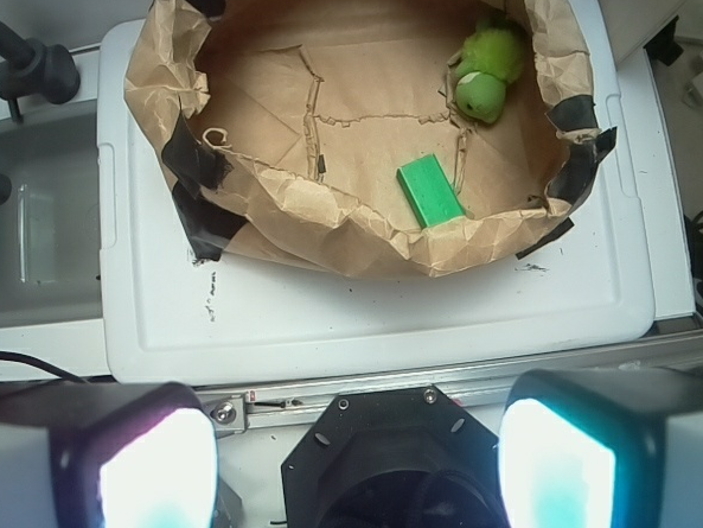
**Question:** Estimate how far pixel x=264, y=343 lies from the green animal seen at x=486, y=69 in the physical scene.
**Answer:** 24.5 centimeters.

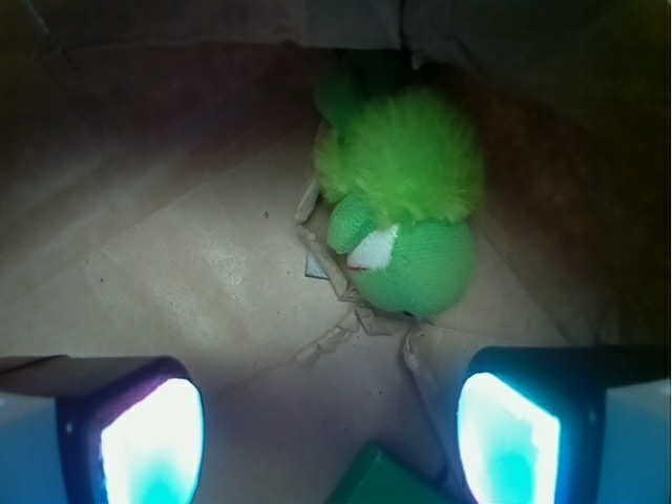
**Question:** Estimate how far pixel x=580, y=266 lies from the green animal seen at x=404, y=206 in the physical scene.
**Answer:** 7.2 centimeters.

